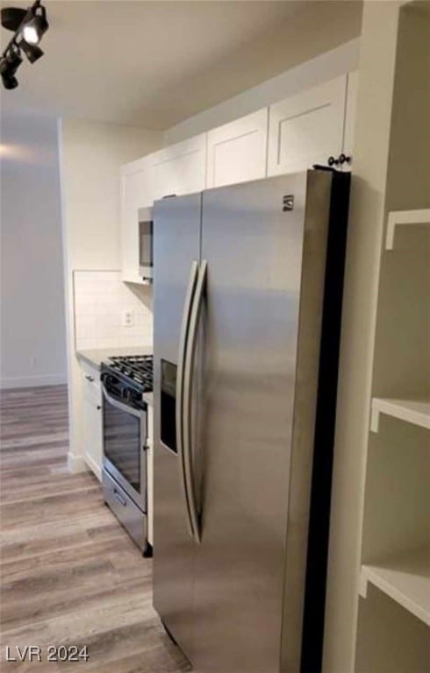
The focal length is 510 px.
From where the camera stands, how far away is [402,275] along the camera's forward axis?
3.98 feet

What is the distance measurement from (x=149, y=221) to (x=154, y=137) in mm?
984

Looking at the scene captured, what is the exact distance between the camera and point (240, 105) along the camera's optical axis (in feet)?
9.38

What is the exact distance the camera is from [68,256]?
365cm

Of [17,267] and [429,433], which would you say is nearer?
[429,433]

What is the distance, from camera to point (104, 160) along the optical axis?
365 centimetres

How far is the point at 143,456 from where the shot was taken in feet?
8.79

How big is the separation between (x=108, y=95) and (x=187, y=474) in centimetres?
231

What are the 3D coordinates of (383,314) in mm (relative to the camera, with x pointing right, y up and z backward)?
(402, 53, -1209)

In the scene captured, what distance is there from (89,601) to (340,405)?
183 cm

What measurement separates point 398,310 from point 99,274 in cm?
287

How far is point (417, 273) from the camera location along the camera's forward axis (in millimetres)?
1226

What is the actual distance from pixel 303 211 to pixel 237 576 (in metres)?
1.15

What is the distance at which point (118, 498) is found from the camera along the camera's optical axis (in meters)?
3.12

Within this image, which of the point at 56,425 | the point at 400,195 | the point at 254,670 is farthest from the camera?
the point at 56,425

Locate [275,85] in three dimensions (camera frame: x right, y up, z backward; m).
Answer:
(0.31, 1.29, -2.60)

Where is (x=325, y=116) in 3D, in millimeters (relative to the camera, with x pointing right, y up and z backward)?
(380, 758, -1749)

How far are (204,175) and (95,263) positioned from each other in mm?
1468

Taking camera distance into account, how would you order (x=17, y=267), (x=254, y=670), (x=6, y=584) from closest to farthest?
1. (x=254, y=670)
2. (x=6, y=584)
3. (x=17, y=267)

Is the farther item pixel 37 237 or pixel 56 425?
pixel 37 237

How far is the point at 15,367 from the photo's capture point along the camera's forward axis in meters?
6.48

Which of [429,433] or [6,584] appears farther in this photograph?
[6,584]

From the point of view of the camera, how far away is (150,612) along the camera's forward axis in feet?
7.83
